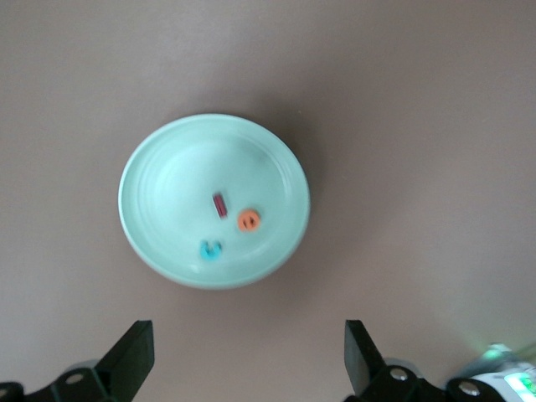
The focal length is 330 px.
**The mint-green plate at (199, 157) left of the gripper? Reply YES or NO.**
YES

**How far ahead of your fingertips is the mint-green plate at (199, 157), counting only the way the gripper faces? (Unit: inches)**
About 7.2 inches along the axis.

